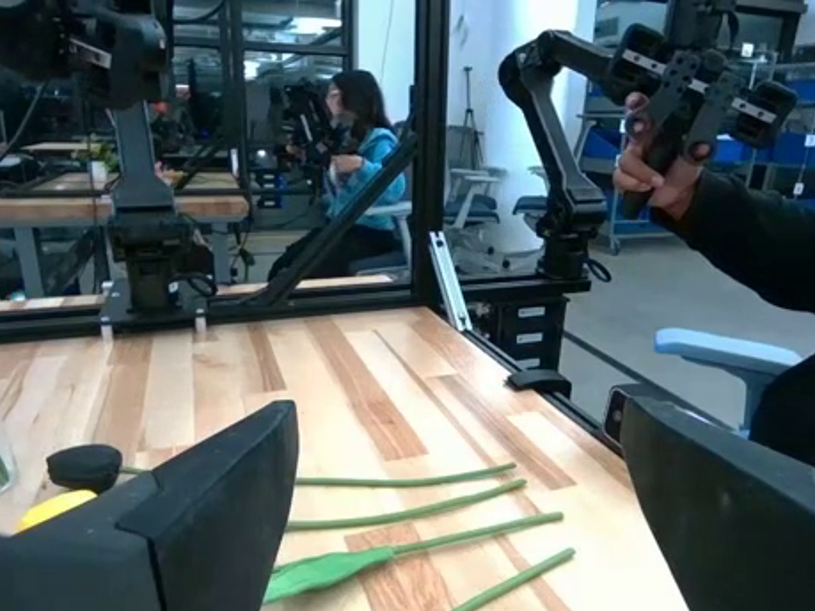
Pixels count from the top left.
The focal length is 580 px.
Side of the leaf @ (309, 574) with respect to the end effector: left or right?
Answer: Left
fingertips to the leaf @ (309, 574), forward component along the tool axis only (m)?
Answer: 0.175m
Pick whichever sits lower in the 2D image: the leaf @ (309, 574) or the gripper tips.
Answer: The leaf @ (309, 574)
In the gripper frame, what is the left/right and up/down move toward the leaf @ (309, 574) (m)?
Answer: Left: 0.074m, down: 0.201m
